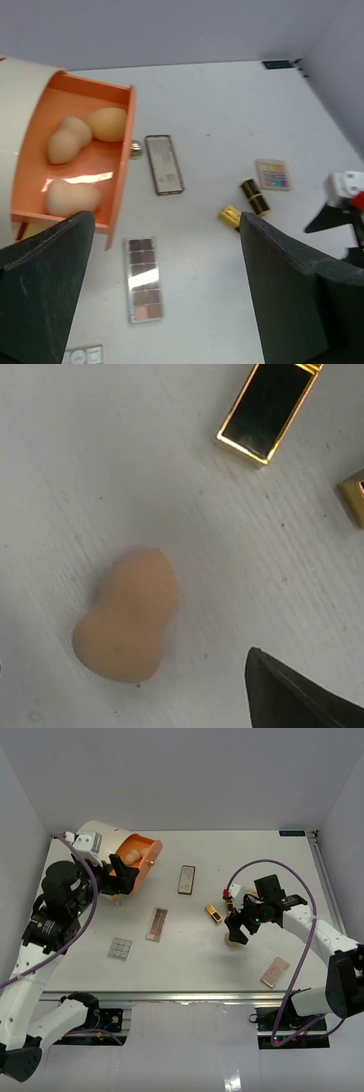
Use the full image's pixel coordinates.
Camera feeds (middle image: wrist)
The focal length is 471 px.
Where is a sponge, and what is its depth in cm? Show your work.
Pixel: (125, 616)
Edge pixels: (106, 678), (150, 548)
Size in the image = sqrt((150 - 106)^2 + (678 - 548)^2) = 137 px
Real size ≈ 5.6 cm
Depth = focal length * real size / size in the image = 471 * 5.6 / 137 = 19.3 cm
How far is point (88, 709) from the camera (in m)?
0.23
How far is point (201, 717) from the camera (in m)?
0.23
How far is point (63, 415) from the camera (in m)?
0.20
